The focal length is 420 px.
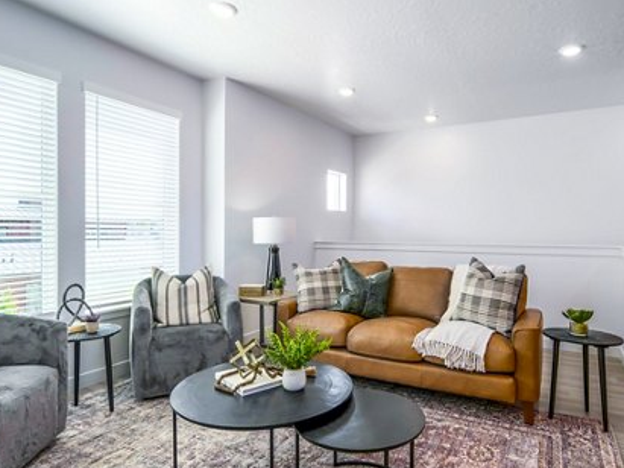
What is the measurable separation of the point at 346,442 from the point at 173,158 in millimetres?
3190

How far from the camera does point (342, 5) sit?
2720mm

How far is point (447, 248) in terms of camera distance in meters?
4.75

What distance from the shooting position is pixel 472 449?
224cm

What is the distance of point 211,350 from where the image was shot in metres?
3.11

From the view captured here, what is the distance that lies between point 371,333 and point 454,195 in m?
3.30

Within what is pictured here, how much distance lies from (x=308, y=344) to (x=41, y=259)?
2.18 metres

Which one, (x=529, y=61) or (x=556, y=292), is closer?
(x=529, y=61)

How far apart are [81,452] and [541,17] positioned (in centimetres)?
381

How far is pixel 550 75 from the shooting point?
3765 mm

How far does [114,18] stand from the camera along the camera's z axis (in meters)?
3.06

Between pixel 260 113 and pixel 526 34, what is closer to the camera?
pixel 526 34

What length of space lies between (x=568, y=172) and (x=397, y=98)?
232 cm

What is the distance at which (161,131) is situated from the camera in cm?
393

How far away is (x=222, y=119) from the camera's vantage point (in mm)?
4158

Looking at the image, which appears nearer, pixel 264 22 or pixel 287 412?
pixel 287 412

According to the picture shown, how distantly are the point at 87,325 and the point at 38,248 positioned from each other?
688 mm

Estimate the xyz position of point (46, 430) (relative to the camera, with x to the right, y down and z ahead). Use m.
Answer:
(-1.37, 1.03, 2.28)

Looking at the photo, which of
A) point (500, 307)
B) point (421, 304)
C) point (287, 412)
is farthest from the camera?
point (421, 304)

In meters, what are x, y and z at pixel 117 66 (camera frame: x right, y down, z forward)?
(-1.55, -1.34, 3.53)

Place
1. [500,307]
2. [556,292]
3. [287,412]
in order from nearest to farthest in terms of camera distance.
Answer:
1. [287,412]
2. [500,307]
3. [556,292]

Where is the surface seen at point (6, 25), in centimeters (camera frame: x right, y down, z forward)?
(-195, -134, 289)

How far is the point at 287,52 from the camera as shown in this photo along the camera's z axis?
11.4 feet
